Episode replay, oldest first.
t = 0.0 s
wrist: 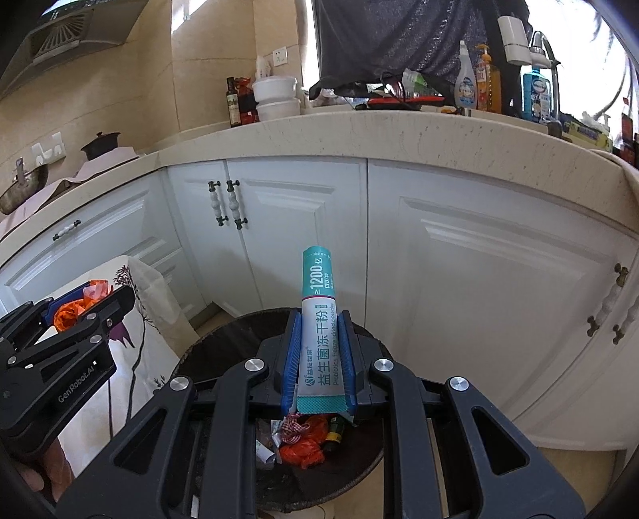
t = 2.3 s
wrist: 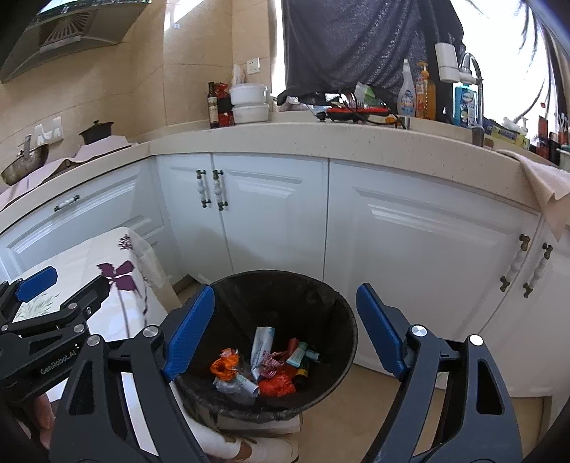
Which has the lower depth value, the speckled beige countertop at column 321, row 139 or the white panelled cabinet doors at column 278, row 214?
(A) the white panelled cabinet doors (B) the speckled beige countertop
B
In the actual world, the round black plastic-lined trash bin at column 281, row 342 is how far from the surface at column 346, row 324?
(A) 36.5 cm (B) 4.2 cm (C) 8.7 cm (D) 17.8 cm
D
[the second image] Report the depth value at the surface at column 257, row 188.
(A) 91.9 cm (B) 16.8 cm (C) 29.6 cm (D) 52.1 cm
D
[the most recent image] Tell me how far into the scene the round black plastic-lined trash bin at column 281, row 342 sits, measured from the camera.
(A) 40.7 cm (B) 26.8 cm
A
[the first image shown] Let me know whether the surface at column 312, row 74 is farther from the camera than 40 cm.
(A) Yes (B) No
A
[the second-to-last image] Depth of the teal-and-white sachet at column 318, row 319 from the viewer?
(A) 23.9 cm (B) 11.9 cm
B
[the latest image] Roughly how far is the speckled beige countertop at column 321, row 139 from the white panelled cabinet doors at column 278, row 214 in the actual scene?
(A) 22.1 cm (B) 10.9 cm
A
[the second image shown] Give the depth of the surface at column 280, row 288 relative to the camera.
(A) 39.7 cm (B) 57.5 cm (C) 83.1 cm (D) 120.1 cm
A
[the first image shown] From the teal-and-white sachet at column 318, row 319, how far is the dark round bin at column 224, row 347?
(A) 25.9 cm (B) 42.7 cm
A
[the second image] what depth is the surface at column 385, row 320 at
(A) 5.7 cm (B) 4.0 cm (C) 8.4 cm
C
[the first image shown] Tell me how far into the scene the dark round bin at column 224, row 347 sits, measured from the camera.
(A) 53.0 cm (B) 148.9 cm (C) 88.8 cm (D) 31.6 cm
D
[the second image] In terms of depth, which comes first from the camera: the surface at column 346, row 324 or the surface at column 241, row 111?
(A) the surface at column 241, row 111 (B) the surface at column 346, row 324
B
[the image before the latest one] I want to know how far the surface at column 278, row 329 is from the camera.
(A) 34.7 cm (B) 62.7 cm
A
